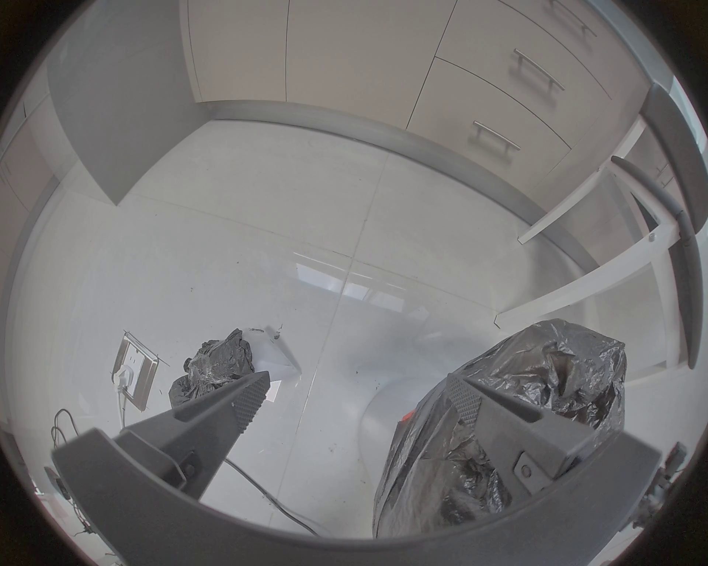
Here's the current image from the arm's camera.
Question: Depth estimate for the surface at [311, 335], please. [inches] Format: JSON
Answer: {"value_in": 12.3}

Question: Which is nearer to the camera, would you say: the surface at [304, 239] or the surface at [521, 290]? Format: JSON
Answer: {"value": "surface at [304, 239]"}

Question: which one is more distant the surface at [433, 376] or the surface at [311, 440]
Format: JSON
Answer: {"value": "surface at [433, 376]"}

Question: Determine whether the surface at [319, 355] is positioned farther from the camera than the surface at [394, 291]. Format: JSON
Answer: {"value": false}

